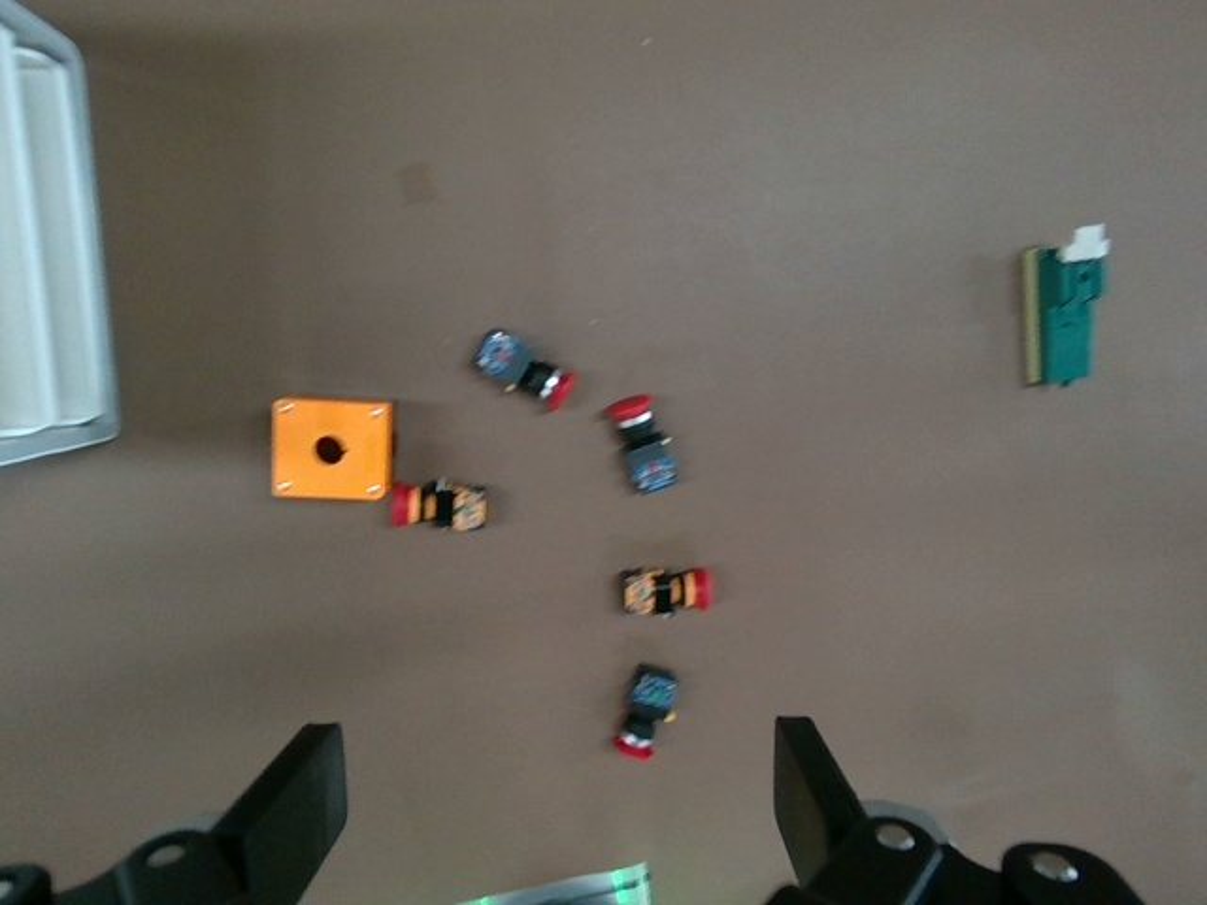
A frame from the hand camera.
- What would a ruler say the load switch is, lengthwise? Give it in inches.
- 4.8 inches
